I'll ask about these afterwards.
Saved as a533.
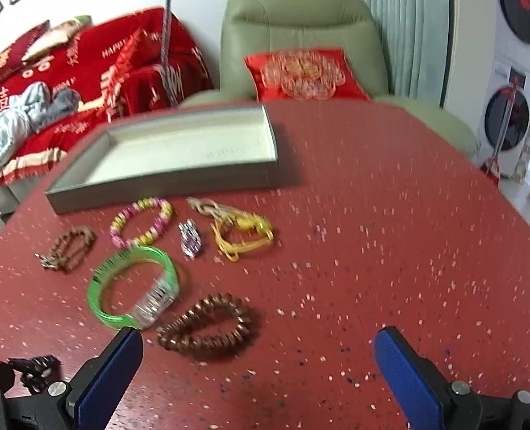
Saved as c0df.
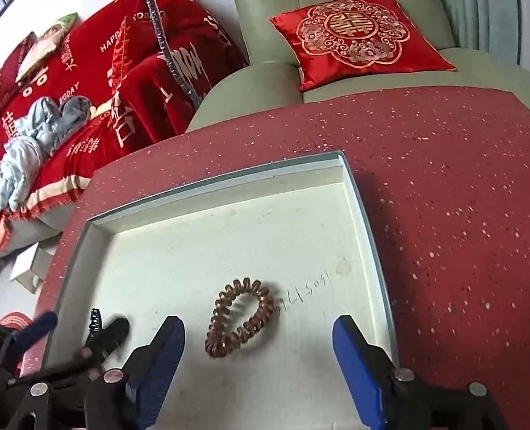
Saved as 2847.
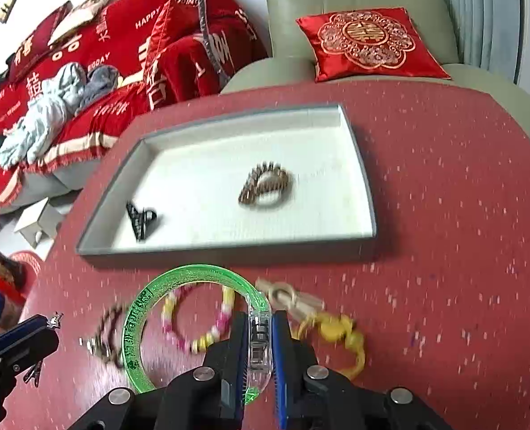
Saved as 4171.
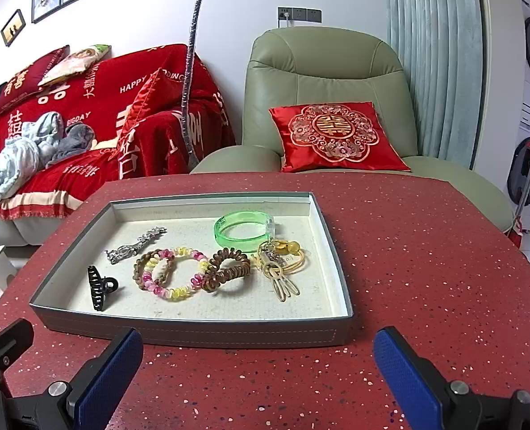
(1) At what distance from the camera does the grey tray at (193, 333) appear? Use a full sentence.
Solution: Seen from the camera, the grey tray at (193, 333) lies at a depth of 183 mm.
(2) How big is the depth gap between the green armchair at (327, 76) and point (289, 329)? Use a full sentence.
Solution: Along the depth axis, the green armchair at (327, 76) lies beyond point (289, 329) by 906 mm.
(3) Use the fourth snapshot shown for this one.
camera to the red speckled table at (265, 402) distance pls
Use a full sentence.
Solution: From where the picture was taken, the red speckled table at (265, 402) is about 155 mm away.
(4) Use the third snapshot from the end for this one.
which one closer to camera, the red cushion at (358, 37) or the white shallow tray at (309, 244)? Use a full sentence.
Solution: In the comparison between the red cushion at (358, 37) and the white shallow tray at (309, 244), the closer to the camera is the white shallow tray.
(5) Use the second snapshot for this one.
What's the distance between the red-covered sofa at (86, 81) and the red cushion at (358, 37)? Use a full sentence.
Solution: The red-covered sofa at (86, 81) and the red cushion at (358, 37) are 1315 mm apart.
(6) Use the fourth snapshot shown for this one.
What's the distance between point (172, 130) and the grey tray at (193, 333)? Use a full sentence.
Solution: The vector from point (172, 130) to the grey tray at (193, 333) has a length of 761 mm.
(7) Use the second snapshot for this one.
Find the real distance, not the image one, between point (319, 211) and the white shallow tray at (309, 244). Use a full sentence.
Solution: From point (319, 211) to the white shallow tray at (309, 244) it is 35 mm.
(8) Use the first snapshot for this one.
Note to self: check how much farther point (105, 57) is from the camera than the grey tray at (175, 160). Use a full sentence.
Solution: Relative to the grey tray at (175, 160), point (105, 57) is further back by 866 mm.
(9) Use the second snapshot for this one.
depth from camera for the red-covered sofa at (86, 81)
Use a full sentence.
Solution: The distance from the camera to the red-covered sofa at (86, 81) is 1112 mm.
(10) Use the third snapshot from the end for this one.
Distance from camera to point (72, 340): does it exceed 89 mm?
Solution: Yes
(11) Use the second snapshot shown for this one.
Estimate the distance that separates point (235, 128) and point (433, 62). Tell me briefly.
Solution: The 3D distance between point (235, 128) and point (433, 62) comes to 563 mm.
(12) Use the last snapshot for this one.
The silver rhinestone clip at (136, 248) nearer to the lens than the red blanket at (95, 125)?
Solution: Yes
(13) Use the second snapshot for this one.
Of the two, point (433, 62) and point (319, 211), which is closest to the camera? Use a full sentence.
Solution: In the comparison between point (433, 62) and point (319, 211), the closer to the camera is point (319, 211).
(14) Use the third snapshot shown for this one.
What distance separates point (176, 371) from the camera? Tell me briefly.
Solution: The camera depth at point (176, 371) is 178 mm.
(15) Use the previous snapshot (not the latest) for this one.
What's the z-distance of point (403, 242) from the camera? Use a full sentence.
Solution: The estimated depth of point (403, 242) from the camera is 216 mm.
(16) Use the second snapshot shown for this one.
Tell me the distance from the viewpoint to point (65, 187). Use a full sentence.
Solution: Relative to the camera, point (65, 187) sits at a depth of 861 mm.
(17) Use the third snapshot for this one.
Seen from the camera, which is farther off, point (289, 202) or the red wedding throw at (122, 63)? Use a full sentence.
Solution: Between point (289, 202) and the red wedding throw at (122, 63), the one lying at greater depth is the red wedding throw at (122, 63).
